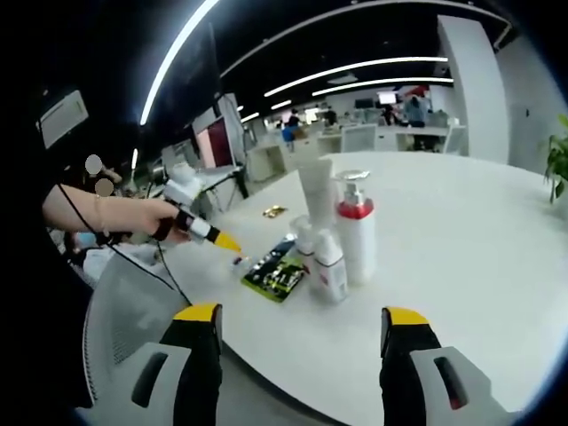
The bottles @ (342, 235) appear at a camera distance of 22.9 cm.
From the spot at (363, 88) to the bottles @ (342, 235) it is 551.9 cm.
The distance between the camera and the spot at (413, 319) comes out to 7.8 cm.
